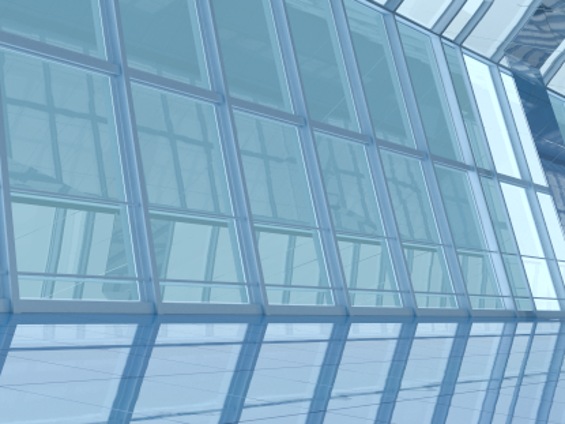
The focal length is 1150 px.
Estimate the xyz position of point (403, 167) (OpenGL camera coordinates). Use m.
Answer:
(3.78, 1.45, -38.19)

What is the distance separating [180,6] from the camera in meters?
42.9

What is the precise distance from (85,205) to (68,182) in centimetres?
132

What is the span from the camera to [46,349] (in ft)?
22.7

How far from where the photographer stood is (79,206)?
43.6 metres

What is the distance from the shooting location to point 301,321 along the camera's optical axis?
41.1 ft

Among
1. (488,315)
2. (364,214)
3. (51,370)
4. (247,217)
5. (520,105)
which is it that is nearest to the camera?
(51,370)

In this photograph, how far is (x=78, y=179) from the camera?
43.8m

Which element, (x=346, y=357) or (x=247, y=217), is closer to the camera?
(x=346, y=357)

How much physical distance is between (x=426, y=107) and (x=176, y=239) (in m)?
9.42

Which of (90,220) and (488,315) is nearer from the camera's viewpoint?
(488,315)

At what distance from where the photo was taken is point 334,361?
8.08 meters

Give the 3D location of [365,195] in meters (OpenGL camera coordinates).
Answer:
(2.54, 0.57, -37.66)

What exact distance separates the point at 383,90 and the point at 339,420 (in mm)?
34742

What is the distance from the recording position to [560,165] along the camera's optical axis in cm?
2150

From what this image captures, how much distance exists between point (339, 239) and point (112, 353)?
3041cm

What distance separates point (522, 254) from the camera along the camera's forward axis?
20.6 meters

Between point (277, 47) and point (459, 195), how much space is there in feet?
25.1

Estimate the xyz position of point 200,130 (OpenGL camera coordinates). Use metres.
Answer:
(-2.76, 2.67, -40.73)

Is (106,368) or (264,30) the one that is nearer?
(106,368)

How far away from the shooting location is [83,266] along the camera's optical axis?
43072 mm

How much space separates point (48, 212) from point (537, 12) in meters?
31.4

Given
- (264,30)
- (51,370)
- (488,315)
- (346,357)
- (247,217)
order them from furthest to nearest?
1. (264,30)
2. (488,315)
3. (247,217)
4. (346,357)
5. (51,370)
